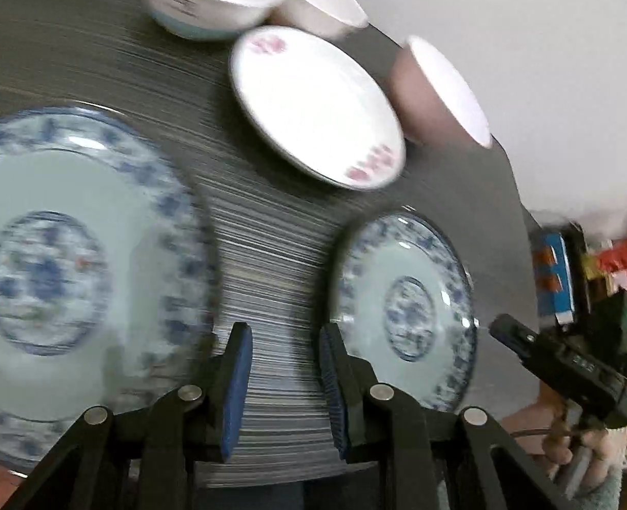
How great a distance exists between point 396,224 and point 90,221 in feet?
0.73

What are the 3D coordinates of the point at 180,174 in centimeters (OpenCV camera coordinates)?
(-7.3, -4.4, 16.0)

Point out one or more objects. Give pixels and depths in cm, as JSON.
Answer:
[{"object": "small matching plate", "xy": [406, 308], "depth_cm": 25.5}, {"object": "pink bowl", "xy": [437, 92], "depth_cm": 25.0}, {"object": "large blue-patterned plate", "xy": [48, 273], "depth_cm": 11.2}]

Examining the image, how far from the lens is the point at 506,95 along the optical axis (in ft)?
1.63

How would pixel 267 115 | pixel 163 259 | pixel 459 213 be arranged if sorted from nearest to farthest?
pixel 163 259
pixel 267 115
pixel 459 213

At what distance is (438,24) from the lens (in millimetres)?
388

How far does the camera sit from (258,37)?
0.21 meters

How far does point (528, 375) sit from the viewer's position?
421 mm

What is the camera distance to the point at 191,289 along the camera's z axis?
15.6 cm

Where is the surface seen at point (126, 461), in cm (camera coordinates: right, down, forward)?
(-4.6, 5.4, 5.7)

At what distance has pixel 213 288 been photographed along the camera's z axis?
0.16 meters

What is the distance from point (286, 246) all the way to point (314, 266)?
0.077 ft

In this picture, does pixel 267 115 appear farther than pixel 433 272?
No

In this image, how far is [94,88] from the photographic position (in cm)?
14.5

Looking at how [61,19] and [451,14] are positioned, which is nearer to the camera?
[61,19]

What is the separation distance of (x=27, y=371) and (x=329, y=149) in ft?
0.83

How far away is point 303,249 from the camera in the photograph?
8.17 inches

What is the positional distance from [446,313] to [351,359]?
0.740 feet
